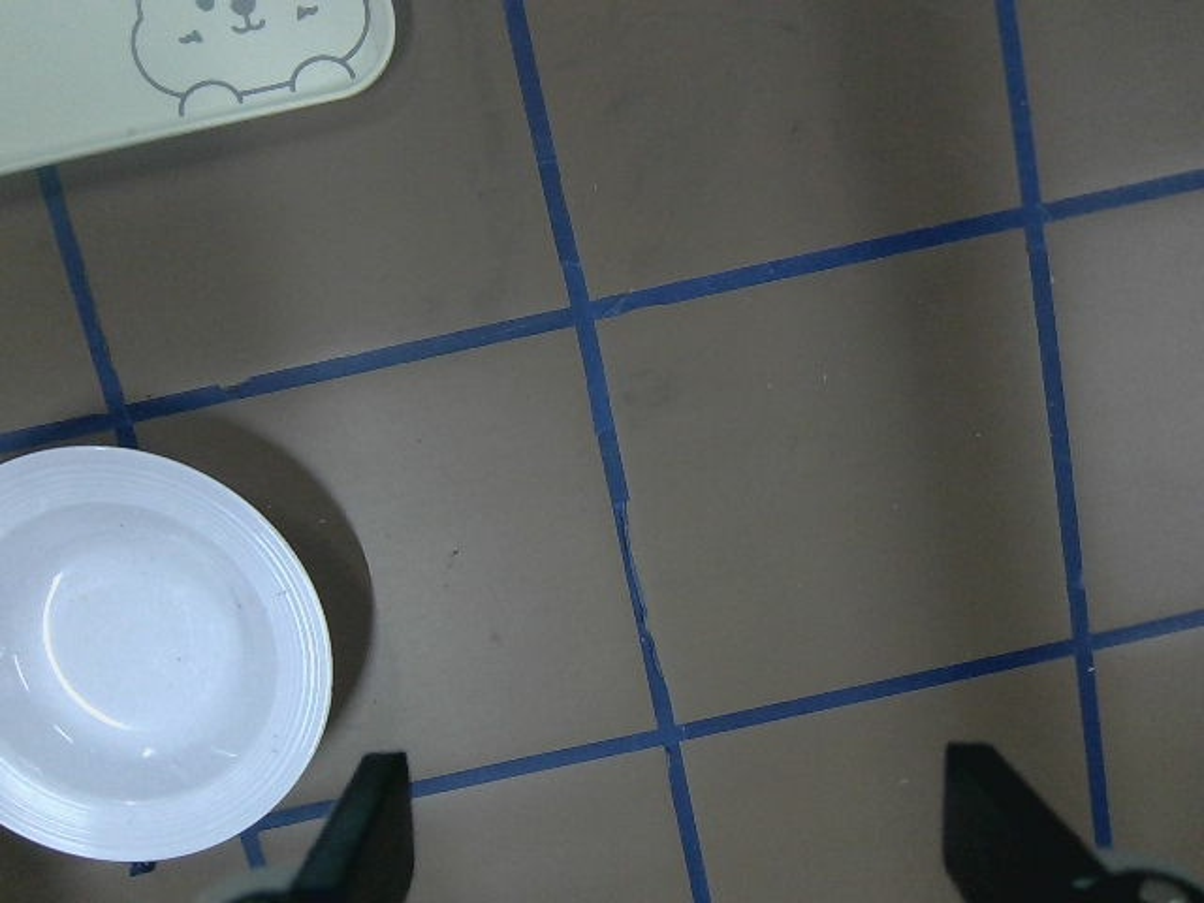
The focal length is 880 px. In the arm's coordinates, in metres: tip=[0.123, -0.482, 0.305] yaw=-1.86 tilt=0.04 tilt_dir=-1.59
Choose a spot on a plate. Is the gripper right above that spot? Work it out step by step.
Plate: at (164, 644)
Spot straight below the gripper: (609, 501)
Offset right in the picture ≈ -0.240 m
Offset up in the picture ≈ -0.070 m
Picture right, in the arm's axes = (cos(yaw), sin(yaw)) = (cos(-1.86), sin(-1.86)) = (-0.285, -0.958)
Picture up, in the arm's axes = (-sin(yaw), cos(yaw)) = (0.958, -0.285)
Move = offset right * picture right + offset up * picture up = -0.240 * (-0.285, -0.958) + (-0.070) * (0.958, -0.285) = (0.001, 0.250) m
New position = tip + move = (0.123, -0.482) + (0.001, 0.250) = (0.124, -0.232) m
Length of the move = sqrt(0.001^2 + 0.250^2) = 0.250 m
Lined up (within 0.02 m)? 0.250 >= 0.02, so no
